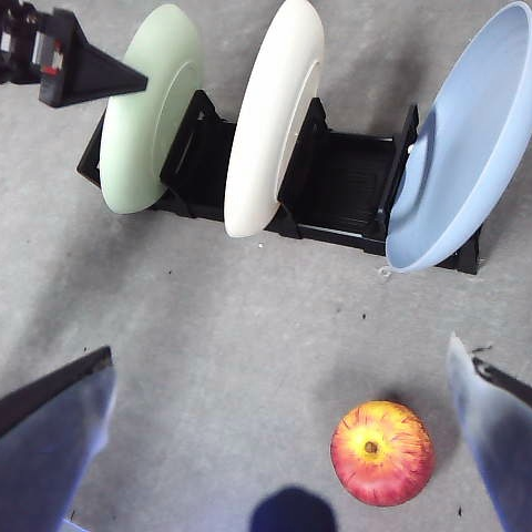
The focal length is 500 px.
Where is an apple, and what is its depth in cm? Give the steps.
Pixel: (382, 452)
Opposite edges: (330, 453), (432, 453)
Size in pixels = 432 - 330 = 102 px
True size ≈ 7.0 cm
Depth = focal length × true size / size in pixels = 500 × 7.0 / 102 = 34.3 cm
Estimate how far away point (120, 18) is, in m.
0.711
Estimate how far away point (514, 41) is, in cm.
34.0
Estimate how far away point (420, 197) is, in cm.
44.5
